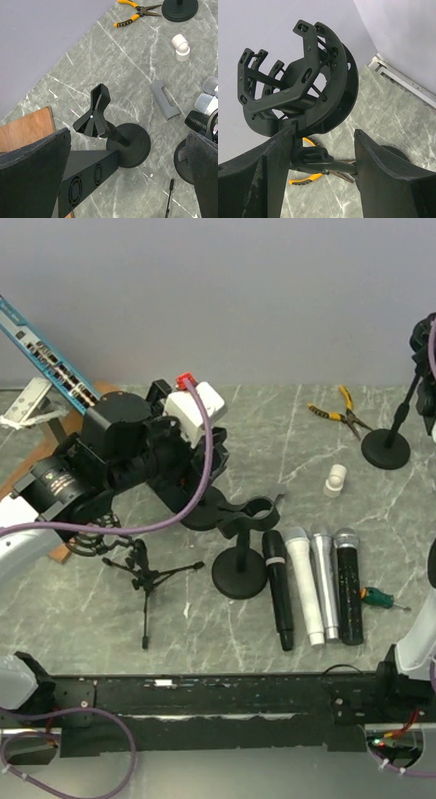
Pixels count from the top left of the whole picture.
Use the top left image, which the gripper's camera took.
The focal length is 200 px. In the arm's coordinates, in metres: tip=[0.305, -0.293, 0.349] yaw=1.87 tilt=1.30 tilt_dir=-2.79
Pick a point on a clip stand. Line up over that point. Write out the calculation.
Clip stand: pixel (96, 113)
Where the gripper would land: (160, 175)
Error right in the picture ≈ -0.071 m
Error up in the picture ≈ 0.063 m
Picture right, in the arm's axes = (cos(yaw), sin(yaw)) = (cos(1.87), sin(1.87)) = (-0.295, 0.956)
Picture up, in the arm's axes = (-sin(yaw), cos(yaw)) = (-0.956, -0.295)
Move = error right × picture right + error up × picture up = -0.071 × (-0.295, 0.956) + 0.063 × (-0.956, -0.295) = (-0.039, -0.086) m
Target = tip + move = (0.305, -0.293) + (-0.039, -0.086) = (0.266, -0.379) m
Length of the move = √((-0.039)² + (-0.086)²) = 0.094 m
Already lined up (within 0.02 m)? 0.094 ≥ 0.02, so no
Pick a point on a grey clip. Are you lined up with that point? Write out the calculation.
Grey clip: pixel (165, 100)
Where the gripper would land: (160, 175)
Error right in the picture ≈ 0.023 m
Error up in the picture ≈ 0.175 m
Picture right, in the arm's axes = (cos(yaw), sin(yaw)) = (cos(1.87), sin(1.87)) = (-0.295, 0.956)
Picture up, in the arm's axes = (-sin(yaw), cos(yaw)) = (-0.956, -0.295)
Move = error right × picture right + error up × picture up = 0.023 × (-0.295, 0.956) + 0.175 × (-0.956, -0.295) = (-0.174, -0.030) m
Target = tip + move = (0.305, -0.293) + (-0.174, -0.030) = (0.131, -0.323) m
Length of the move = √((-0.174)² + (-0.030)²) = 0.177 m
Lined up (within 0.02 m)? 0.177 ≥ 0.02, so no
